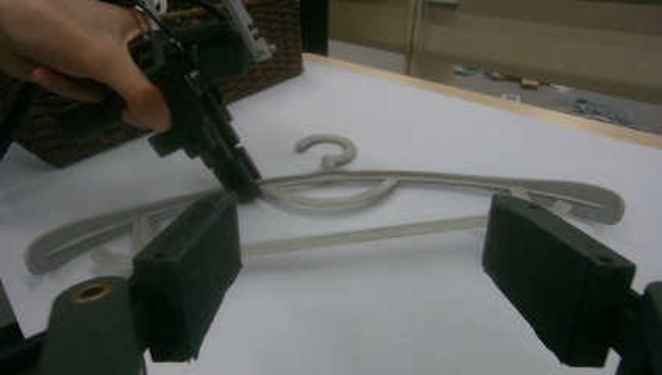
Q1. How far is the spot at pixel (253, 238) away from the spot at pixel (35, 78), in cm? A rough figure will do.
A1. 18 cm

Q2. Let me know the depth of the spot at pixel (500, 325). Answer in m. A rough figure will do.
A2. 0.20 m

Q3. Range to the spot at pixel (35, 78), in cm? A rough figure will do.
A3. 23 cm

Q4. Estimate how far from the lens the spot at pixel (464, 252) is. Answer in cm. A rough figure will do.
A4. 25 cm

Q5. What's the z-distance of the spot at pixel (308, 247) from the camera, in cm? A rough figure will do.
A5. 25 cm

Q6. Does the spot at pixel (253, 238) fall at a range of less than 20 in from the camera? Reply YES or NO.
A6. YES

